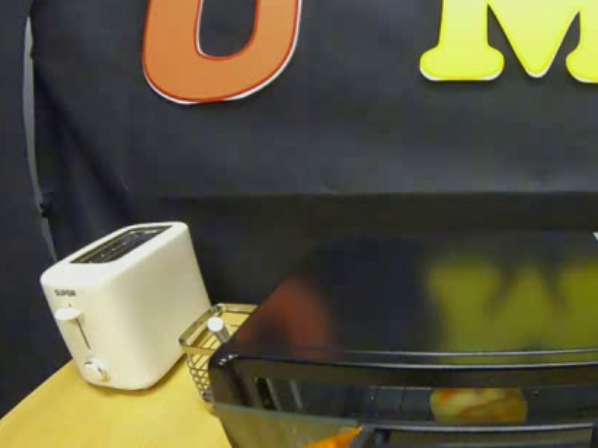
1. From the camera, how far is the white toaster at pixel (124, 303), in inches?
18.9 in
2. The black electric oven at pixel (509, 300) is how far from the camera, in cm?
23.7 cm
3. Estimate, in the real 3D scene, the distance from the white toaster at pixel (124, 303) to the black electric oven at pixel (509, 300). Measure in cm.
39.9 cm
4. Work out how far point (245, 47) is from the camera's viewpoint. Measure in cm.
63.9 cm
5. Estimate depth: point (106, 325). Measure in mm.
467 mm
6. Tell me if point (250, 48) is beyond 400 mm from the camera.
yes
